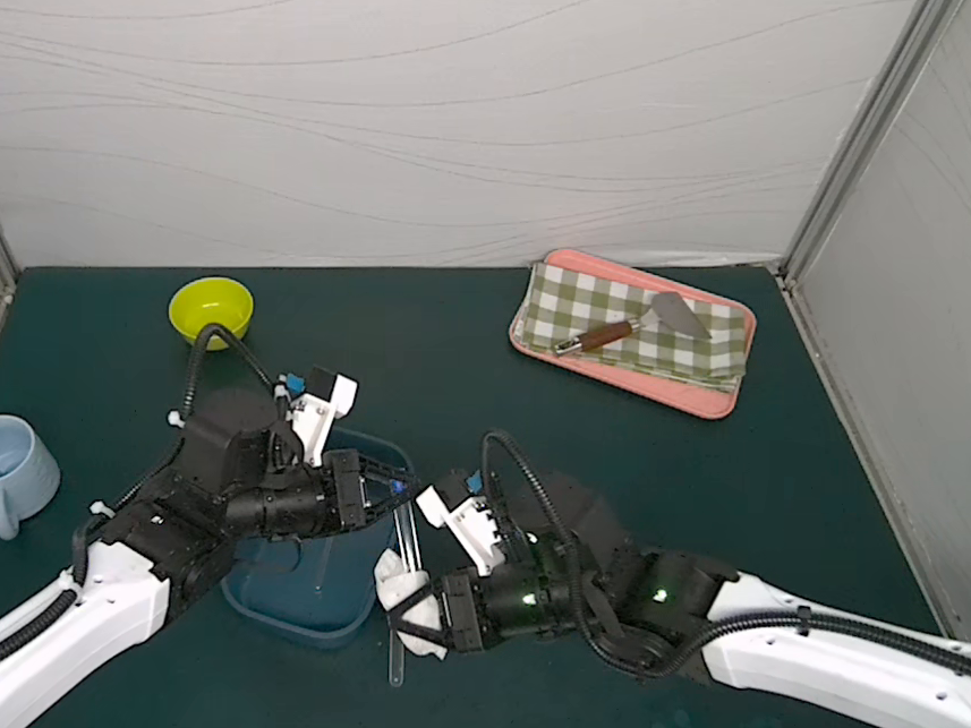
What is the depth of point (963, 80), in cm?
93.2
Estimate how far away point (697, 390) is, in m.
1.102
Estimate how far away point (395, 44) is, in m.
0.995
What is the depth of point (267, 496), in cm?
67.0
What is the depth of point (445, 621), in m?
0.686
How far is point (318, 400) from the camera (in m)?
0.733
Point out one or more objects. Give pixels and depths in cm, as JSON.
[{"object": "pink tray", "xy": [688, 350], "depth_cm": 114.2}, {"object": "green checkered cloth", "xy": [604, 311], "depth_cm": 118.5}, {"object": "spatula with wooden handle", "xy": [669, 309], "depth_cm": 117.6}]
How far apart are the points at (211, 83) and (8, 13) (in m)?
0.240
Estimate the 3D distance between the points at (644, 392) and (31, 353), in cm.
83.7
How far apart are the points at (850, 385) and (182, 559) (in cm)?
99.4
